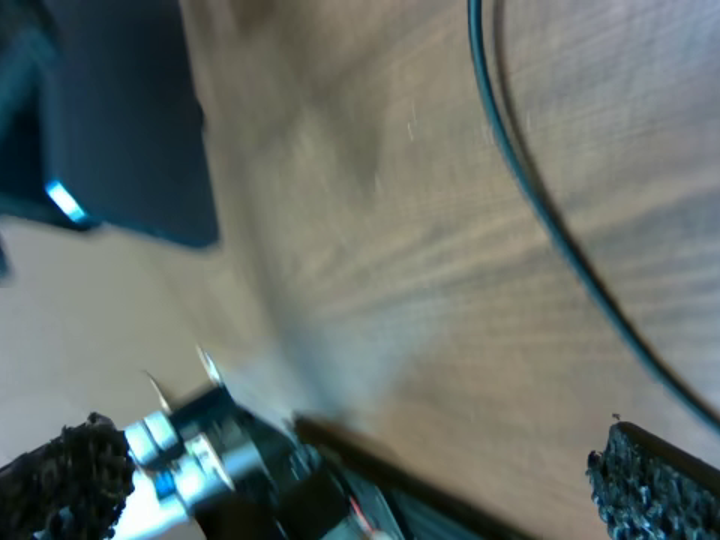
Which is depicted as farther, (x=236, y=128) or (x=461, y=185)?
(x=236, y=128)

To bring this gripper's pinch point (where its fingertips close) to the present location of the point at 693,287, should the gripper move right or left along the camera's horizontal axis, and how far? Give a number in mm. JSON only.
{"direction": "right", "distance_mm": 102}

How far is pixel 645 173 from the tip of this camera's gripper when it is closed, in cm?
11.8

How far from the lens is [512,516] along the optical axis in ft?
0.99

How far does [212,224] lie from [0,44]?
0.10 meters

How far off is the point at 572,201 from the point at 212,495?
418 millimetres

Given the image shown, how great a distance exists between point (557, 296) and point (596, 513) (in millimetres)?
121

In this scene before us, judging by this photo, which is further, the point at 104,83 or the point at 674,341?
the point at 104,83

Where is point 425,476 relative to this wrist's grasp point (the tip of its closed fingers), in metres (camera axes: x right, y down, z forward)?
(0.049, 0.127, 0.284)

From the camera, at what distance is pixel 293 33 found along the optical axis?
10.12 inches

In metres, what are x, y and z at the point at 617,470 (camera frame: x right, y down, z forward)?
(0.048, 0.037, 0.089)

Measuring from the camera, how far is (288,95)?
0.29 m

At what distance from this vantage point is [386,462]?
439 millimetres

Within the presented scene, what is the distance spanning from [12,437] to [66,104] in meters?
0.88

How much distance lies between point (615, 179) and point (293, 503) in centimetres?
41.2

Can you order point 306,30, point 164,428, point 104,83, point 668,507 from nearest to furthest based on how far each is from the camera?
point 668,507
point 104,83
point 306,30
point 164,428

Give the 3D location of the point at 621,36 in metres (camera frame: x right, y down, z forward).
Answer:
(0.074, -0.066, 0.134)

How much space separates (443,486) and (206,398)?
27.18 inches

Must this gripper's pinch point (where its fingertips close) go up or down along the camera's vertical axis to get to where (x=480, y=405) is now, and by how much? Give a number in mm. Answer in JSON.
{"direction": "down", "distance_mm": 42}

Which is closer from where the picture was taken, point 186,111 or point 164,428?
point 186,111

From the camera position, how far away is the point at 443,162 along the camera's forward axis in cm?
21.2

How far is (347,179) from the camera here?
0.913ft

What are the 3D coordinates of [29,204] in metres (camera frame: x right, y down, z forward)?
(-0.158, -0.031, 0.234)

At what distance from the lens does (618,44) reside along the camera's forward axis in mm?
135

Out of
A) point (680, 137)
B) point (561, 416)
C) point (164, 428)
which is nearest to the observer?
point (680, 137)

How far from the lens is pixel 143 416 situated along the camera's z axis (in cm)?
91.5

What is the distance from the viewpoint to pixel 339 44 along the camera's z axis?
0.23m
